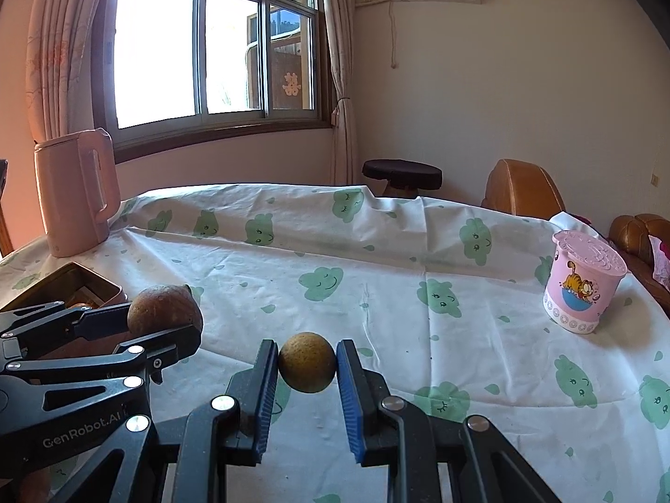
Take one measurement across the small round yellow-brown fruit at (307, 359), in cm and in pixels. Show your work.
Actual size: about 2.6 cm
Edges: (307, 331), (307, 393)
Size in pixels = 393 - 331 = 62 px
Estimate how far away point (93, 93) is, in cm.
75.1
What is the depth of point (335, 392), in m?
0.181
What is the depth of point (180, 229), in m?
0.419
